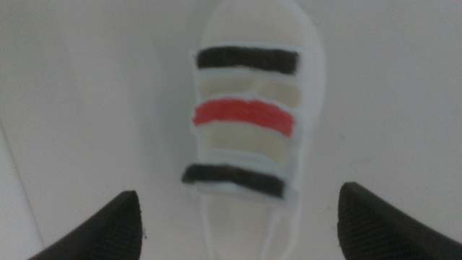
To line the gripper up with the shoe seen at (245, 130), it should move 0.1 cm right and 2.5 cm up.
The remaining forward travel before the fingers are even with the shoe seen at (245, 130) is 1.5 cm.
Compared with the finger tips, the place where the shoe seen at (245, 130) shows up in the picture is higher.
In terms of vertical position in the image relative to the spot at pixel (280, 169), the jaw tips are further down.
